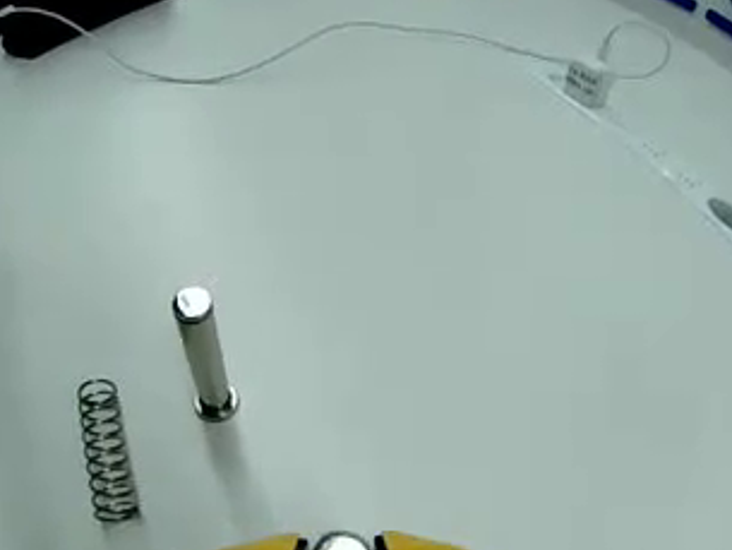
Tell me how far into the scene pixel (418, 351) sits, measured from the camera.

I'd estimate 205 mm.

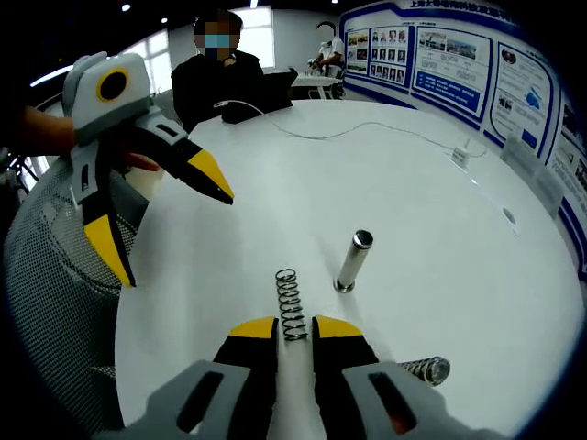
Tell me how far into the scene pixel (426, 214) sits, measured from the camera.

I'd estimate 195 mm.

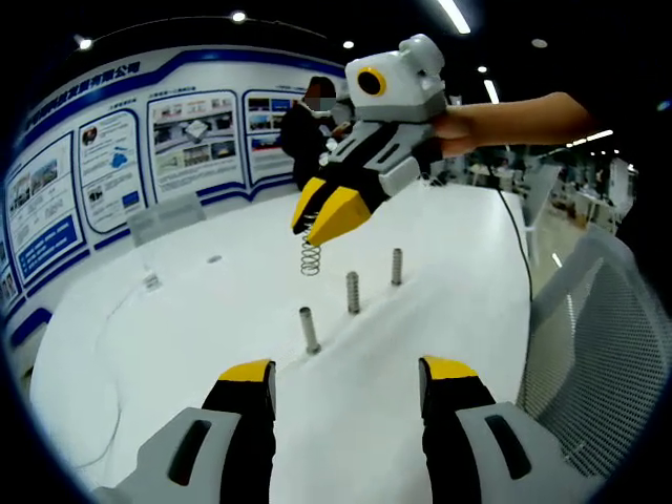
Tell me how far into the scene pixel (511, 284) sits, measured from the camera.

I'd estimate 302 mm.

